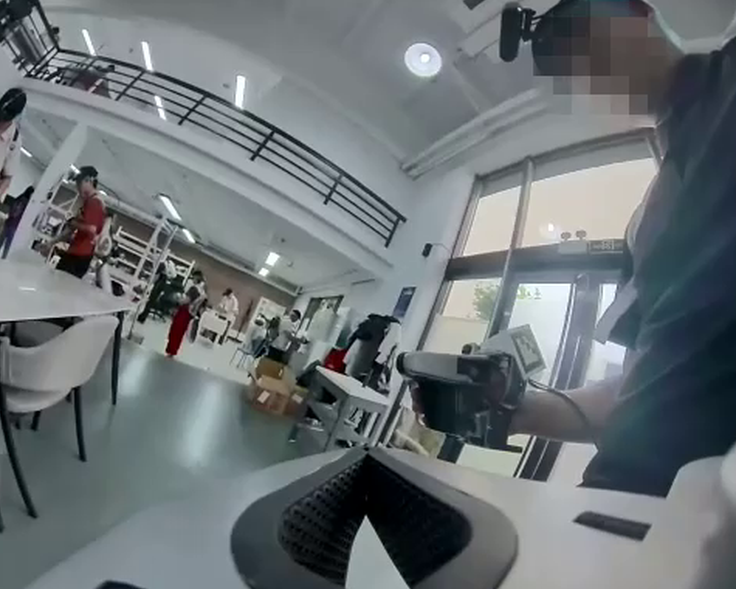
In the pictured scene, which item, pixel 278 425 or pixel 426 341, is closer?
pixel 278 425

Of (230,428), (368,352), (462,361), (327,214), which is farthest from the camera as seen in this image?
(327,214)

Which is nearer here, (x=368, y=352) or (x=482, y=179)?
(x=368, y=352)

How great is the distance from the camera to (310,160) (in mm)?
3545

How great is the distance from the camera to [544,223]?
231.3 cm

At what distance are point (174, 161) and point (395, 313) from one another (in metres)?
3.63

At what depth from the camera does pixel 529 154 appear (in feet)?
9.47

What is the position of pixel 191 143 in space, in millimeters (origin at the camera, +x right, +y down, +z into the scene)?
(-2240, -2057, 2430)

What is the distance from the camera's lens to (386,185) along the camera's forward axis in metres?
4.32

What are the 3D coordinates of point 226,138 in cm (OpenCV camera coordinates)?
(-190.2, -222.6, 274.7)

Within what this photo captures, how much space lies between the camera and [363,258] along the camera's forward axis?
370.6 cm

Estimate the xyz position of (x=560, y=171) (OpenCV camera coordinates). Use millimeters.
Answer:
(2421, -1664, 2429)

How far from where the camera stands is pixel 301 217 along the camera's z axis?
3234mm

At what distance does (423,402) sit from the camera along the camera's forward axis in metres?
0.27

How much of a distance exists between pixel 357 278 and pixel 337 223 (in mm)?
1619

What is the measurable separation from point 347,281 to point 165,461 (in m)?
4.55

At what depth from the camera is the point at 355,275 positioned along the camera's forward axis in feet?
16.20

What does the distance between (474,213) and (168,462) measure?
4.43 metres

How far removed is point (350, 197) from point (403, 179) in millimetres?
1354

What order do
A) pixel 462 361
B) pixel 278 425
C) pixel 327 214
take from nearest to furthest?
pixel 462 361 → pixel 278 425 → pixel 327 214

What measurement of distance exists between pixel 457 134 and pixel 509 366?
4.26 meters

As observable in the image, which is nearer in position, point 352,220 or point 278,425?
point 278,425

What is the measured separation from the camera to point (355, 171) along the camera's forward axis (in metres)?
4.03
